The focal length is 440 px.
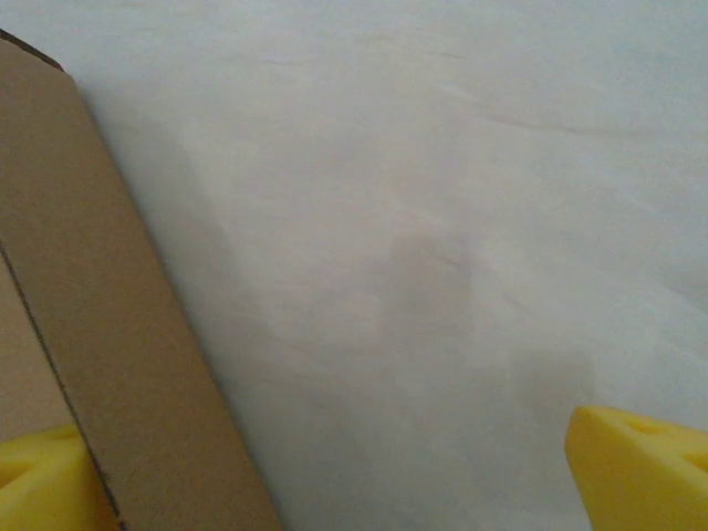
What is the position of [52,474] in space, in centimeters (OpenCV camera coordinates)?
(-4.6, 3.2, 6.7)

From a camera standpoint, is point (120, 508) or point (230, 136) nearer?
point (120, 508)

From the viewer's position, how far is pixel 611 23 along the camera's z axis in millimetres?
111

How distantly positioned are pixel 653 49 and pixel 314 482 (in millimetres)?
145

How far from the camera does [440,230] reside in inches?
4.59

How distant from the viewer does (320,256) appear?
0.397 ft

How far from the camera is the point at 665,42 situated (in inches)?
4.30

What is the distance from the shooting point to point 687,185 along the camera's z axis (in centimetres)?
10.8

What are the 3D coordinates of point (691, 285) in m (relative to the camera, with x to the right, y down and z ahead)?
(0.086, 0.005, 0.107)

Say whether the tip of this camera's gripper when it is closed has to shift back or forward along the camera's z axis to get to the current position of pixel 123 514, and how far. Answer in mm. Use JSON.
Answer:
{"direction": "back", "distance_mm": 22}

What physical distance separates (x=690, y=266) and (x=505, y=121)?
2.32 inches

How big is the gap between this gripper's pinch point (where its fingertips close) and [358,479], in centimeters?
3.5

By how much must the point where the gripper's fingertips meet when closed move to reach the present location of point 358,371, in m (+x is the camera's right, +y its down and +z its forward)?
(0.001, -0.007, 0.026)

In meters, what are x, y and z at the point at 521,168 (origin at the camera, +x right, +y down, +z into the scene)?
(0.045, -0.026, 0.114)

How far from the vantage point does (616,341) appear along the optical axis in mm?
110

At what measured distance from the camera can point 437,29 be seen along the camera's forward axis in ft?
0.39

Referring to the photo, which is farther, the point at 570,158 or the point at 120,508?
the point at 570,158

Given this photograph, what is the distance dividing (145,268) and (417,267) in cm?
7.2

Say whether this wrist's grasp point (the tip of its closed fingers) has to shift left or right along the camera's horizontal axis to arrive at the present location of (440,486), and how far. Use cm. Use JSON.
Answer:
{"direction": "right", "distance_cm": 2.3}

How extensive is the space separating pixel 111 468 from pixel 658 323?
125 millimetres

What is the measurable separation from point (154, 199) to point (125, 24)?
55mm

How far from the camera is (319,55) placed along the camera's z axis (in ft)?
0.40

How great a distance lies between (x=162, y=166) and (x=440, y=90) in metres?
0.08

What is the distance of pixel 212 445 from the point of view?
10.5 cm
